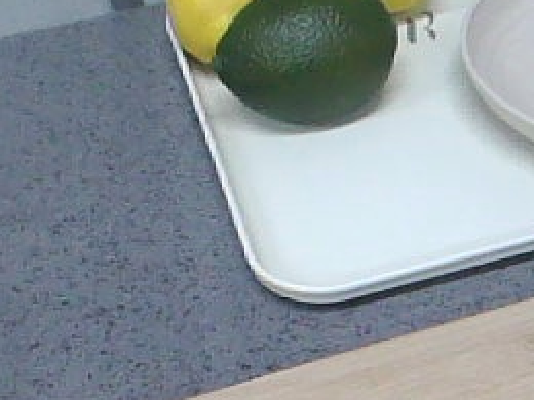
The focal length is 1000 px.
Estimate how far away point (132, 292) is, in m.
0.423
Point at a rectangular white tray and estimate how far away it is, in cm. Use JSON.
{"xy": [424, 187], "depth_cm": 45.5}
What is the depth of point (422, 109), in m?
0.501
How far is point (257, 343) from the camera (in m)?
0.397
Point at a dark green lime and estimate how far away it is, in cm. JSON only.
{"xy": [307, 54], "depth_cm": 45.5}
